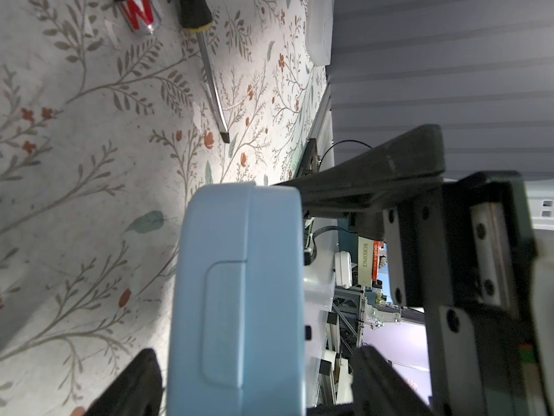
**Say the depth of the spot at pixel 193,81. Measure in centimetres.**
16.9

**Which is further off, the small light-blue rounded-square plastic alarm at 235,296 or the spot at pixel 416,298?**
spot at pixel 416,298

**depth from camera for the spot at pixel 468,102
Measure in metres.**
0.587

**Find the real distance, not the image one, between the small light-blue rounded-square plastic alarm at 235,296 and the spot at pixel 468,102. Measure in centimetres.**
67.2

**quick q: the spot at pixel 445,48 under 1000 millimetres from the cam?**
Yes

